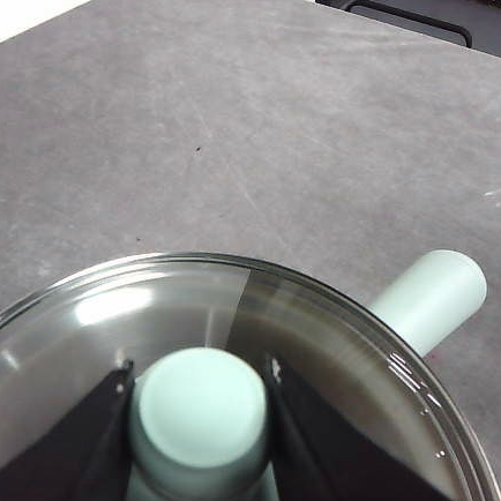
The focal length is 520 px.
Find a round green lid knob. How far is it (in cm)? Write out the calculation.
Position in the image: (197, 410)
Opposite edges: (129, 425), (266, 425)
Span in the image = 266 − 129 = 137 px
Real span ≈ 2.6 cm
Distance = focal length × real span ÷ span in the image = 520 × 2.6 ÷ 137 = 9.9 cm
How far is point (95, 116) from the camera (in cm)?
50.2
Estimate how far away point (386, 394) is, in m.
0.160
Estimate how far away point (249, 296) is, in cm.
18.0
